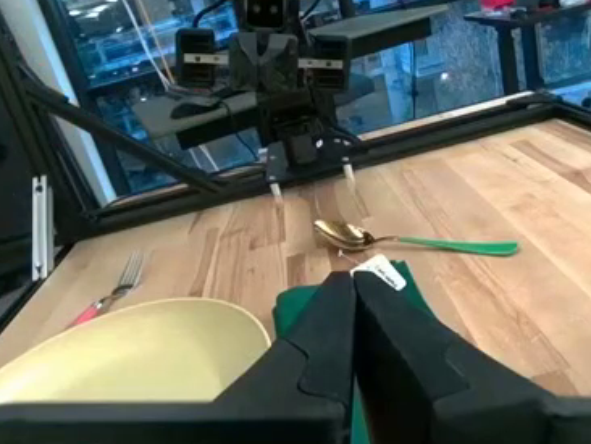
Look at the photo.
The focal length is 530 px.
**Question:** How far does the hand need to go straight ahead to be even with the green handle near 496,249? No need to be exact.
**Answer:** 0.33m forward.

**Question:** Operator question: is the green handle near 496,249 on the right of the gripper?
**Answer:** yep

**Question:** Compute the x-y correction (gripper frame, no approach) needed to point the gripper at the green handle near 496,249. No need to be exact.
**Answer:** 0.16m right and 0.15m down.

